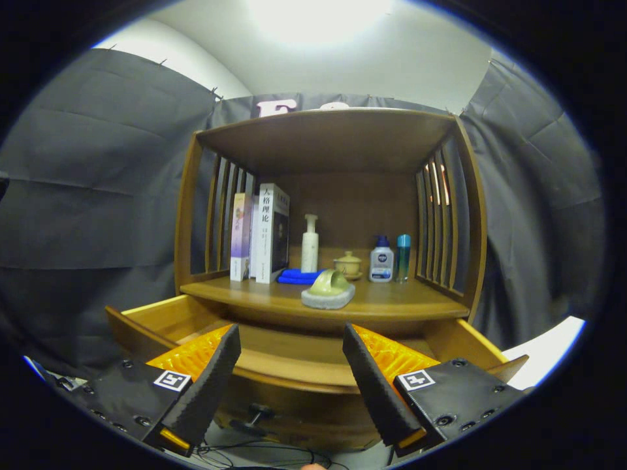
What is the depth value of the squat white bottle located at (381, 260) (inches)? 21 inches
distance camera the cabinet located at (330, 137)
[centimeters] 43 centimeters
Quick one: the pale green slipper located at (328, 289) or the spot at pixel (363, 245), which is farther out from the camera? The spot at pixel (363, 245)
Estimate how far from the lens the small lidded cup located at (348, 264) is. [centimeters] 55 centimeters
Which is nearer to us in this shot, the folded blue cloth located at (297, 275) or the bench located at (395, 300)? The bench
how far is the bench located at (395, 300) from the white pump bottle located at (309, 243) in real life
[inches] 11 inches
